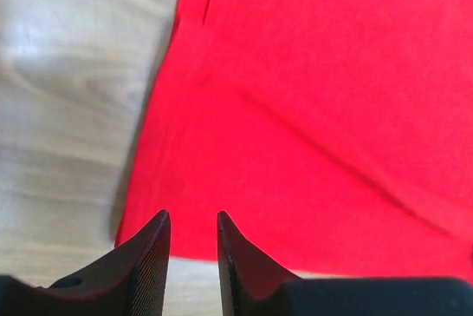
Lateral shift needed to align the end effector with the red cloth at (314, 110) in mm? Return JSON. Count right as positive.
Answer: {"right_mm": 83}
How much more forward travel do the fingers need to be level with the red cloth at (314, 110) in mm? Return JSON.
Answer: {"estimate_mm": 107}
